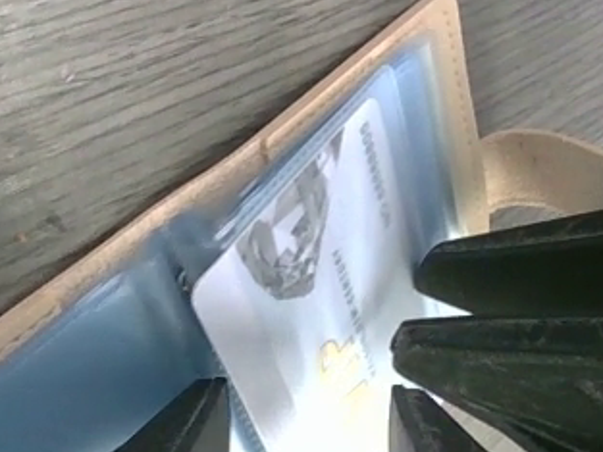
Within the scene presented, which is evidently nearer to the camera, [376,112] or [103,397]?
[103,397]

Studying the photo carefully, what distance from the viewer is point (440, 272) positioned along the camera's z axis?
17.9 centimetres

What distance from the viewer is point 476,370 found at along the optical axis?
6.07 inches

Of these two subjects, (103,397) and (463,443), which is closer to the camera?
(463,443)

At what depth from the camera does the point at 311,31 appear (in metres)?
0.150

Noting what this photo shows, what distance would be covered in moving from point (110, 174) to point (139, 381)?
0.036 metres

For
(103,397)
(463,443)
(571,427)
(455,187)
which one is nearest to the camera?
(463,443)

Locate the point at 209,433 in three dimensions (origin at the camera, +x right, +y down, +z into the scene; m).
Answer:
(-0.014, 0.031, 0.121)

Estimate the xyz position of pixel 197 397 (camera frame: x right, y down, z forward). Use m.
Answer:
(-0.017, 0.028, 0.132)

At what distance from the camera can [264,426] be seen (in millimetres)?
162

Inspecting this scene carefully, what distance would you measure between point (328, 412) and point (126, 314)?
0.193 feet

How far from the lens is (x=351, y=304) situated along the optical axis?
172 millimetres

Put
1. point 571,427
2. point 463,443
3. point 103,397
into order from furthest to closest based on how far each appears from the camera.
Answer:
1. point 571,427
2. point 103,397
3. point 463,443

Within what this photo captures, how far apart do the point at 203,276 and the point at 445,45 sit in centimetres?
7.4

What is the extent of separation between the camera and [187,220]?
13.9cm

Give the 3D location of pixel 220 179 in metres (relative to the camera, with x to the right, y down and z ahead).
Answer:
(-0.014, -0.008, 0.142)

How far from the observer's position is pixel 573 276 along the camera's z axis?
0.169 m

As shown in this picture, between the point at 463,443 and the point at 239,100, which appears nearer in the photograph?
the point at 463,443

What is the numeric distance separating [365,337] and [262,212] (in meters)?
0.045

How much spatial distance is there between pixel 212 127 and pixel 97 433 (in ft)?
0.178

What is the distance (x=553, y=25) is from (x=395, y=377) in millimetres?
95

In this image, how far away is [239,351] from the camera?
0.152m

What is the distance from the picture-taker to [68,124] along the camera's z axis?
4.76 inches
